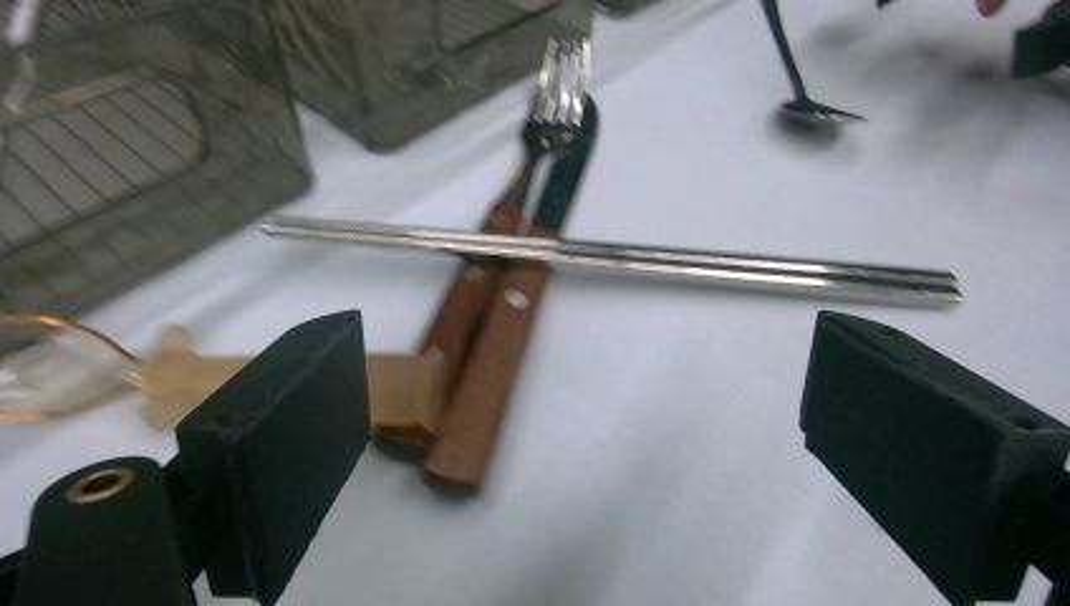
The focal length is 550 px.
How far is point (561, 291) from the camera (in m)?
0.192
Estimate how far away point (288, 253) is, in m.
0.192
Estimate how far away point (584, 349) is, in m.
0.178
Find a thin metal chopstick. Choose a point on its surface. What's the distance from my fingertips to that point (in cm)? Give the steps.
Where the fingertips would meet: pixel (581, 339), depth ~ 11.4 cm
Thin metal chopstick: pixel (907, 284), depth ~ 19.8 cm
Forward = object depth - fingertip depth = 19.8 - 11.4 = 8.4 cm
Right of the fingertips ~ 12.6 cm
Down from the fingertips ~ -1.4 cm
Straight-line distance = sqrt(forward**2 + right**2 + down**2) = sqrt(8.4**2 + 12.6**2 + (-1.4)**2) = 15.2 cm
